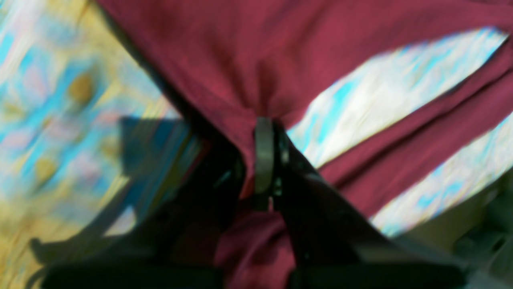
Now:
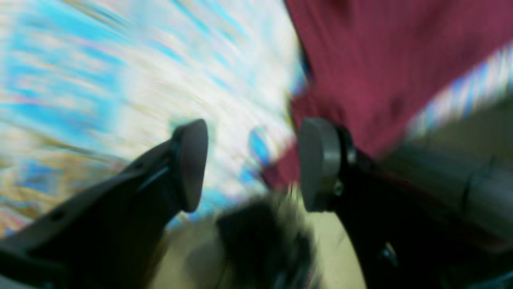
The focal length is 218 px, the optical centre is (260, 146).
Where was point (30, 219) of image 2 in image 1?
out of view
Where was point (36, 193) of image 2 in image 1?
out of view
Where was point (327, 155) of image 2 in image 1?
moved
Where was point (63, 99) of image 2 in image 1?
out of view
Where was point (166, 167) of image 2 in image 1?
on the gripper
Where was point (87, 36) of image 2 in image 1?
out of view
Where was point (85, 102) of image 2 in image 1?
out of view
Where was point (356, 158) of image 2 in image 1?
on the gripper
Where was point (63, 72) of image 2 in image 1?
out of view
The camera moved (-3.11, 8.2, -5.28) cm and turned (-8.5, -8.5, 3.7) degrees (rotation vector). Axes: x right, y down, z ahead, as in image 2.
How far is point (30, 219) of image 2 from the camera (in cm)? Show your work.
In image 1: out of view, so can't triangulate
Depth ≈ 18.3 cm
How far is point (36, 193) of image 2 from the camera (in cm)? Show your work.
In image 1: out of view, so can't triangulate
Depth ≈ 17.8 cm
